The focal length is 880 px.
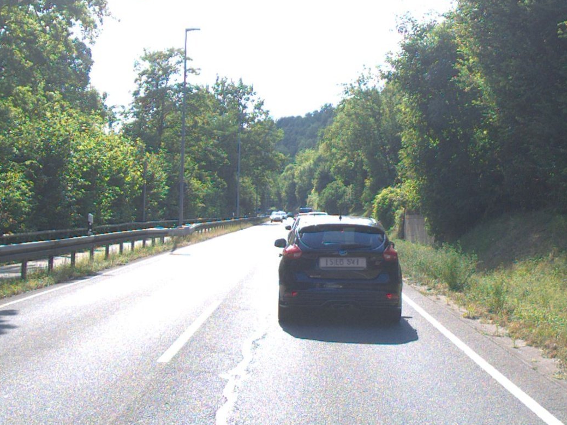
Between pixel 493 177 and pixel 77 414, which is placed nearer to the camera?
pixel 77 414

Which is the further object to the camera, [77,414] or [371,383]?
[371,383]

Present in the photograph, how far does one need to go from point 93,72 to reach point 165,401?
50552 millimetres

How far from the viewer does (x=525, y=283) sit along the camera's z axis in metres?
15.8

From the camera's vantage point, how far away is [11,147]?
89.9ft

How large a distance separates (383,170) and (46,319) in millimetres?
55038

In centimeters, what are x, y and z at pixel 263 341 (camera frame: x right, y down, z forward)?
(-23, 147, 1053)

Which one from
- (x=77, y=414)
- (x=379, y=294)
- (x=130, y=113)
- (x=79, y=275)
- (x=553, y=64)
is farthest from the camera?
(x=130, y=113)

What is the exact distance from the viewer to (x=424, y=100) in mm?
29352

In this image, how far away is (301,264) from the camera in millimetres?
11983

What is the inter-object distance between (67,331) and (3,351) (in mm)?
1586

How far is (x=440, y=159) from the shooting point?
2880 cm

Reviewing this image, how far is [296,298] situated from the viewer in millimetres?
11712

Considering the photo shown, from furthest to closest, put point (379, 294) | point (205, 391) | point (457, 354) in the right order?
1. point (379, 294)
2. point (457, 354)
3. point (205, 391)

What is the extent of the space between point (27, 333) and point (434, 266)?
1105 centimetres

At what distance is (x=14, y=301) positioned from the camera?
48.5ft

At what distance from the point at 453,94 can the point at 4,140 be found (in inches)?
609

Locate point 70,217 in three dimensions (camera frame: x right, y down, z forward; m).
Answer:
(-7.92, 0.19, 33.21)

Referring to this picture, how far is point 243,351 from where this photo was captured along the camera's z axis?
978 centimetres

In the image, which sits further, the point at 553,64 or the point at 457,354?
the point at 553,64

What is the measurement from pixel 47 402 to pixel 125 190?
36787 millimetres

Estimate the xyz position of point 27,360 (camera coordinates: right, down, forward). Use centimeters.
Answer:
(-262, 144, 918)

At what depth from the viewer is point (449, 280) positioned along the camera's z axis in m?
17.9
